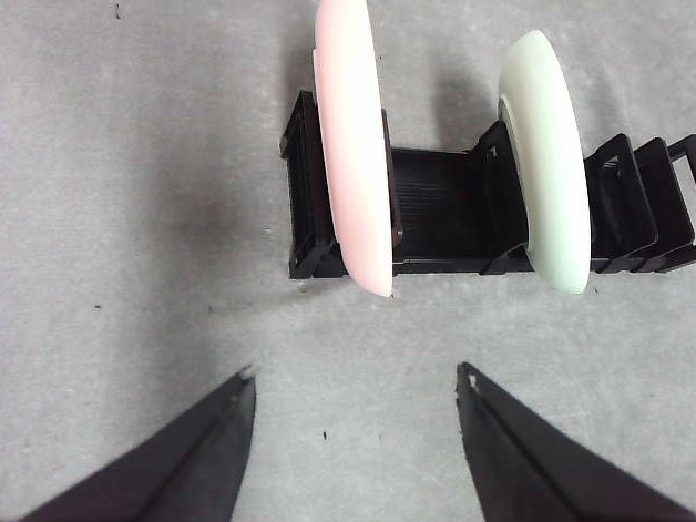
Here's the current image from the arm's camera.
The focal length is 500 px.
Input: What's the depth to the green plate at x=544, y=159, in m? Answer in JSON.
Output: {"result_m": 0.308}
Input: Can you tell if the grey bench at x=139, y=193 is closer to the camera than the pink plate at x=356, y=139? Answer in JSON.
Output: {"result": false}
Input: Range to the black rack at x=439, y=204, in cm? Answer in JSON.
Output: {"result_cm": 45.3}
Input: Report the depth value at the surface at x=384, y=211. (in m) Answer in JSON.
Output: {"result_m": 0.260}
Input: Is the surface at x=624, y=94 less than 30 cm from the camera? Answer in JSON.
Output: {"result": false}
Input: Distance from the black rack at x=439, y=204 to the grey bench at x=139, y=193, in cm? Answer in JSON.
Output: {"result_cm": 24.9}
